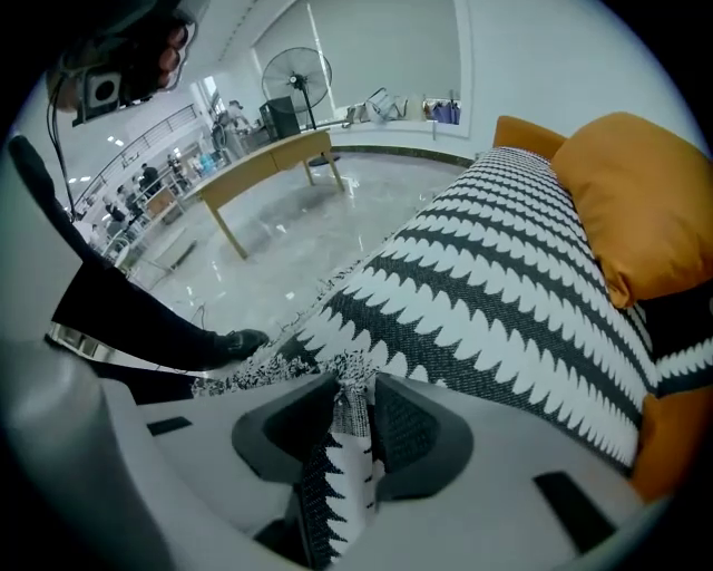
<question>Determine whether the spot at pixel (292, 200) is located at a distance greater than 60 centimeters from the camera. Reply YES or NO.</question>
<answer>YES.</answer>
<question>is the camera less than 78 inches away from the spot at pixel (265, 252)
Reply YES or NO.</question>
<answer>YES.</answer>
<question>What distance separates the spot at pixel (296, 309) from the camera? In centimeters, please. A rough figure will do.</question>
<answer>65 centimeters.</answer>
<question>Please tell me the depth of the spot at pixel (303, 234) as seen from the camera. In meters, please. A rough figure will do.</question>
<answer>0.95 meters.</answer>
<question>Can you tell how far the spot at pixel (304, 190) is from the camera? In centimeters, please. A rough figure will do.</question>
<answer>138 centimeters.</answer>
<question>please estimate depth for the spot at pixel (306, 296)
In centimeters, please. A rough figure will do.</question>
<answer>69 centimeters.</answer>
